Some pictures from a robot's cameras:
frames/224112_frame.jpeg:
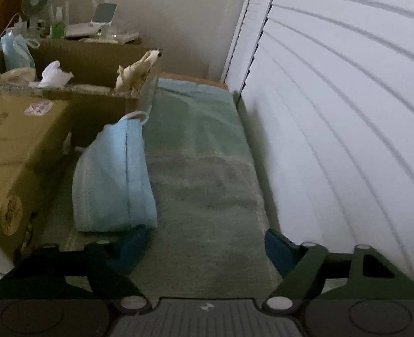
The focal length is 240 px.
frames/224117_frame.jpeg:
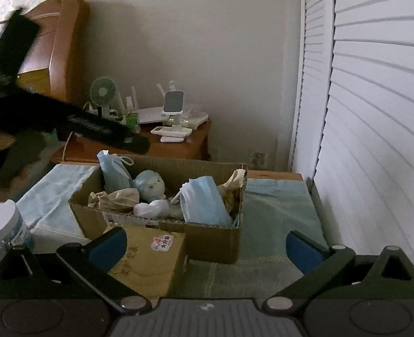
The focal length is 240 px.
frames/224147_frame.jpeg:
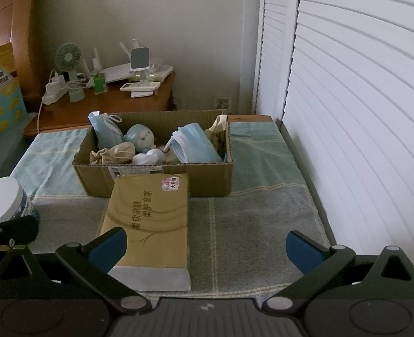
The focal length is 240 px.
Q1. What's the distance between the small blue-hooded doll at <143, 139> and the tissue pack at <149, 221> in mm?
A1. about 175 millimeters

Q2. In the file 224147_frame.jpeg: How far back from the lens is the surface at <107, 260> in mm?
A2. about 99 millimeters

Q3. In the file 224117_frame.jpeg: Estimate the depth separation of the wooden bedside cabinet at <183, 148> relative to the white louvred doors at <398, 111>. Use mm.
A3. about 547 millimeters

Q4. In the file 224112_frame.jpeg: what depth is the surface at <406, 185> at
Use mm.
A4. about 90 millimeters

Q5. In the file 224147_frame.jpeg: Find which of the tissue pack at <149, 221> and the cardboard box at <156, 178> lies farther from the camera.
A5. the cardboard box

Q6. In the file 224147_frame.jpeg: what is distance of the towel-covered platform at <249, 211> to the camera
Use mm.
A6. about 323 millimeters

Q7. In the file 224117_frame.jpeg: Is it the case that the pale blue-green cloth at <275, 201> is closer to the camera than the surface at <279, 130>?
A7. yes

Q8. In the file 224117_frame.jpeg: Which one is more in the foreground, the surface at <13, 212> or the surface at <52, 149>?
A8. the surface at <13, 212>

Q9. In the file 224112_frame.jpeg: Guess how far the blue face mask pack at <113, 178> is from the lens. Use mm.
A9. about 156 millimeters

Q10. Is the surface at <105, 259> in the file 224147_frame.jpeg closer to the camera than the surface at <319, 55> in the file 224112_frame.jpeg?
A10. yes

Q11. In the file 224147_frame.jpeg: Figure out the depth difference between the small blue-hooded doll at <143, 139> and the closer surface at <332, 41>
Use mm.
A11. about 105 millimeters

